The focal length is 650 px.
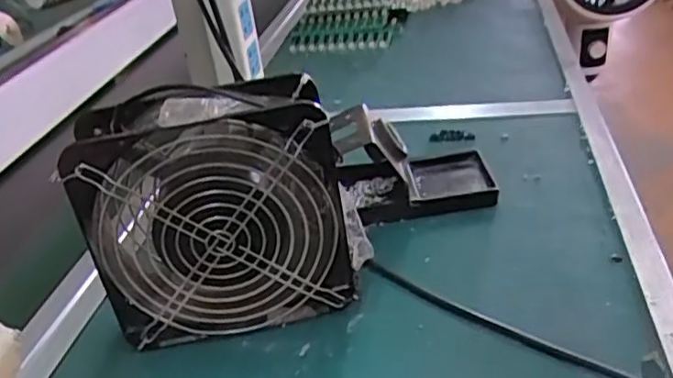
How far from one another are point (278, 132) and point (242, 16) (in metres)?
0.324

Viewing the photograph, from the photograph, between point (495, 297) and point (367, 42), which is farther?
point (367, 42)

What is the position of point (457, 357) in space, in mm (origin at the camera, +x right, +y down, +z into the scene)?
(71, 99, 383)

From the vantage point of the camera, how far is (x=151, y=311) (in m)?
0.403

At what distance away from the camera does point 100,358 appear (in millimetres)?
418

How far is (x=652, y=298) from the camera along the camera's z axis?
39.8 cm

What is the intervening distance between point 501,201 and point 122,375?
12.13 inches

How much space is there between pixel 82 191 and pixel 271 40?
71.5 cm

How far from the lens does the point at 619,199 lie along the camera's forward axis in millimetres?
493

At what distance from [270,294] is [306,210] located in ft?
0.206

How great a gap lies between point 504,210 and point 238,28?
303mm

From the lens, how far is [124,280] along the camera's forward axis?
391mm

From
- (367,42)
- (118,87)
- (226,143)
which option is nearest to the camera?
(226,143)

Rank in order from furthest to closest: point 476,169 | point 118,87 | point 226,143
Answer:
point 118,87
point 476,169
point 226,143

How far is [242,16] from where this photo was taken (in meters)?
0.650

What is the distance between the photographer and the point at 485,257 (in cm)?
46.0

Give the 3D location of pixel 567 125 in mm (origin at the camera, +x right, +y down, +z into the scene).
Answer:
(218, -60, 619)

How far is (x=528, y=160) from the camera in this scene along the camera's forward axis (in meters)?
0.566

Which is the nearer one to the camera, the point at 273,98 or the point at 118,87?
the point at 273,98

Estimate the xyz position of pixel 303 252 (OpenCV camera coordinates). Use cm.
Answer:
(-2.0, 3.9, 39.7)

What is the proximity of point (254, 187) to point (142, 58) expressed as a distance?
393 millimetres

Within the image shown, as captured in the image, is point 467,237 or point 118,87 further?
point 118,87

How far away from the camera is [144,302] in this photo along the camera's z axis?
40.0cm
